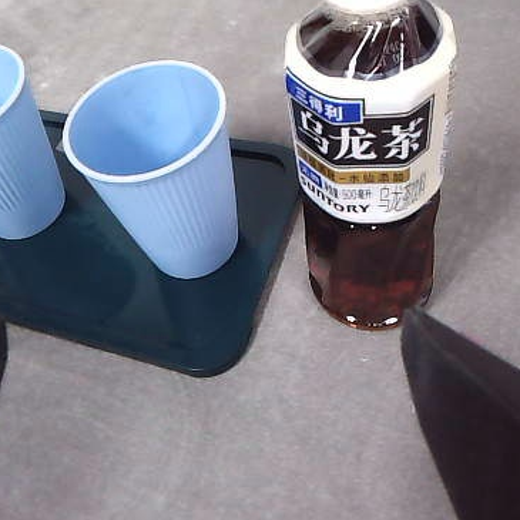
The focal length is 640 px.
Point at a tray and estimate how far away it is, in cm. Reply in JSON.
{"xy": [76, 282], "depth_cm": 39.1}
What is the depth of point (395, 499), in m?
0.288
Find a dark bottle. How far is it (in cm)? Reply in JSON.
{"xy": [371, 57], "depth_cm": 21.3}
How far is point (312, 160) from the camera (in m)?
0.252
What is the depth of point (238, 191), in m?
0.413
